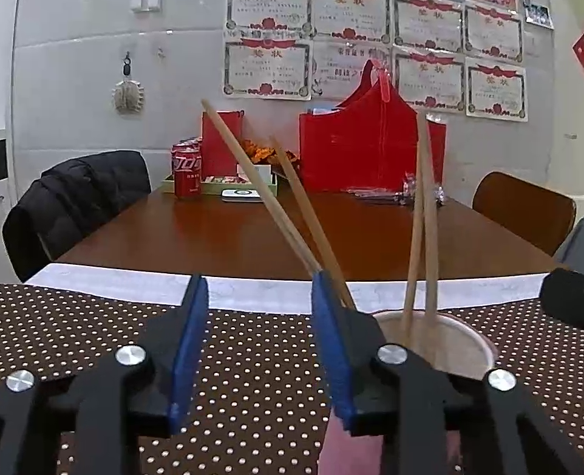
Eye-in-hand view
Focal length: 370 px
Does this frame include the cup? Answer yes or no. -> yes
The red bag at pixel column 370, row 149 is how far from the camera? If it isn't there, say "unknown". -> 96 centimeters
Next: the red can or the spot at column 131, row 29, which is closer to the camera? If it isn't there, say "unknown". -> the red can
